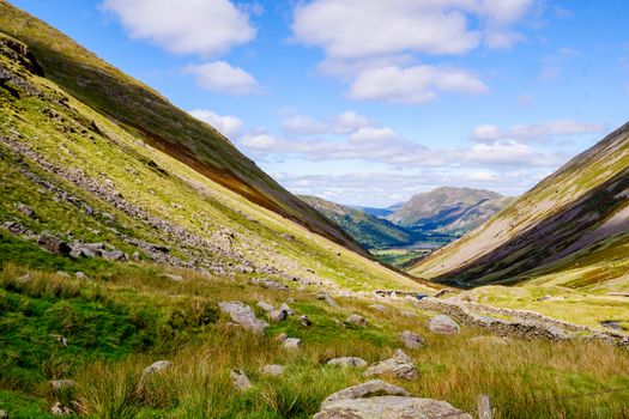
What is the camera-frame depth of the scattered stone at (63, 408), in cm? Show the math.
Opposite edges: (52, 403), (73, 414)
Physical span across the line of sight ≈ 35.7 cm
Span in pixels = sqrt((73 - 52)^2 + (414 - 403)^2) = 24 px
Focal length ≈ 460 px
Depth = focal length * physical span / span in pixels = 460 * 35.7 / 24 = 684.2 cm
